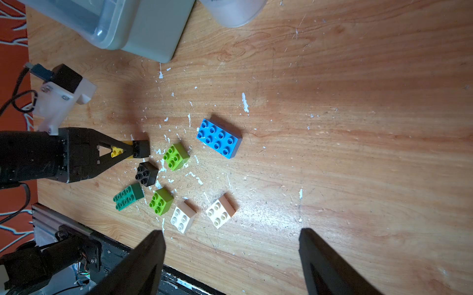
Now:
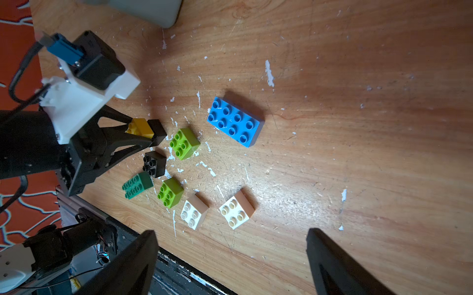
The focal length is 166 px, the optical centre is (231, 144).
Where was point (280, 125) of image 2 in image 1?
[254, 141]
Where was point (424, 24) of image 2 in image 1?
[340, 77]
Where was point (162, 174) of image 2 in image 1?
[154, 184]
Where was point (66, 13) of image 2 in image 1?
[67, 40]
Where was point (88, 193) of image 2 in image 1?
[72, 208]
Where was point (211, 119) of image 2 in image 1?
[199, 136]
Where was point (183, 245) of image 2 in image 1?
[171, 251]
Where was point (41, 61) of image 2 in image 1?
[32, 79]
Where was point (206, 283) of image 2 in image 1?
[192, 287]
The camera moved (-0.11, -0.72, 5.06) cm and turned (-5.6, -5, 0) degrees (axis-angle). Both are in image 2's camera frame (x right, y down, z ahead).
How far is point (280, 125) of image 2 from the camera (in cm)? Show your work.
Same point in image 1: (254, 141)
Lens distortion: small
Without the rotation = (254, 141) rotated by (5.6, 5, 0) degrees = (269, 124)
Shift in x = 269 - 280 = -11 px
Pixels from centre = 269 - 231 = 38 px
Depth = (focal length × move right - pixels from centre × move ahead) / shift = (166 × (-0.11) - 38 × 5.06) / (-11) = (-18.26 - 192.28) / (-11) = -210.54 / (-11) = 19.1 cm
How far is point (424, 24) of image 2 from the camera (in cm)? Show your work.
Same point in image 1: (340, 77)
Lens distortion: small, but non-square pixels can throw off triangulation
Depth ≈ 12.4 cm
